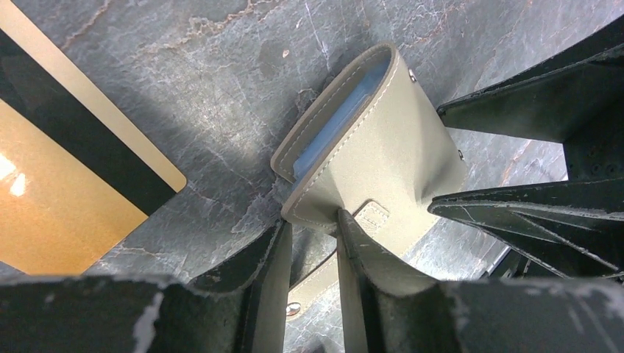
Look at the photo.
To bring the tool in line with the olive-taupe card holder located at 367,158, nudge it right.
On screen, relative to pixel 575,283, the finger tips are higher.
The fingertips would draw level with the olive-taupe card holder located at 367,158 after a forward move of 1 centimeter.
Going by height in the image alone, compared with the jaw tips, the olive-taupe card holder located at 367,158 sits higher.
